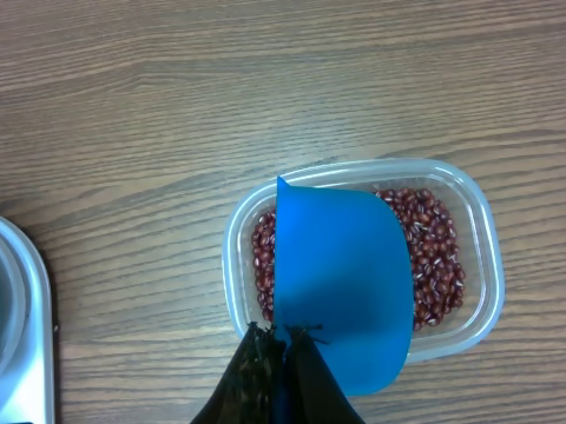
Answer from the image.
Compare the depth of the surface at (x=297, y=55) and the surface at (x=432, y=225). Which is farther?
the surface at (x=297, y=55)

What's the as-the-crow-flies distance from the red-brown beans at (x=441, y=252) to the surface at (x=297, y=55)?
19 centimeters

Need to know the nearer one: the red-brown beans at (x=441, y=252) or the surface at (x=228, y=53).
the red-brown beans at (x=441, y=252)

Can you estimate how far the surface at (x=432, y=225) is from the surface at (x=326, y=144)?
10 centimeters

